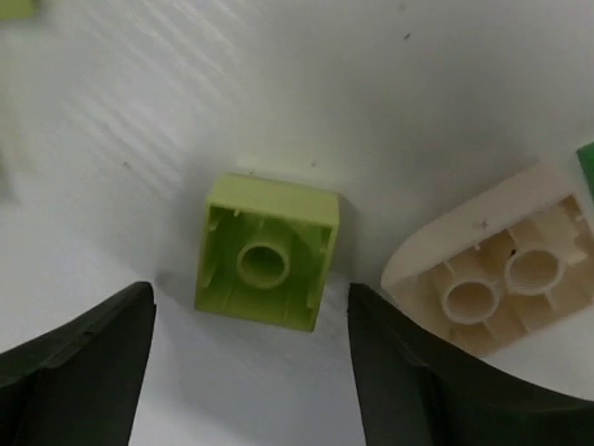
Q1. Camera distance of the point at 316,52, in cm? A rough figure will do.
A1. The point at 316,52 sits about 12 cm away.

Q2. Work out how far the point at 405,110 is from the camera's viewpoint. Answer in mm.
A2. The point at 405,110 sits about 128 mm away.

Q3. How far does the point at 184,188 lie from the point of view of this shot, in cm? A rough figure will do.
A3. About 14 cm.

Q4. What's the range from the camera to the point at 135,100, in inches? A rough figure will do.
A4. 5 in or so.

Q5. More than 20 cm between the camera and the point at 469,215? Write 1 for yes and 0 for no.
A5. 0

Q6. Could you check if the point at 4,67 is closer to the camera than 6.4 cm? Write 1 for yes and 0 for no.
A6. 0

